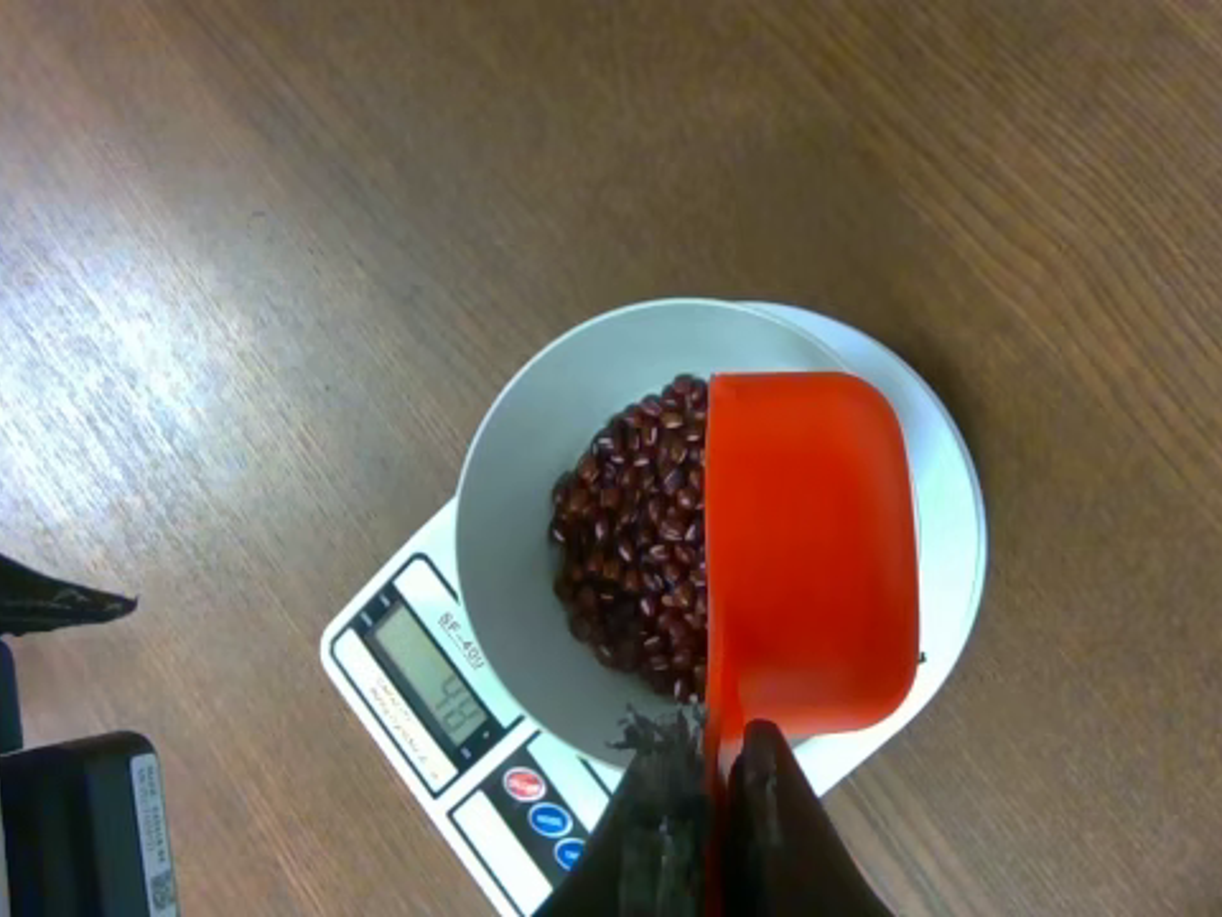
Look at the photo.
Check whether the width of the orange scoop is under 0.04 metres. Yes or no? Yes.
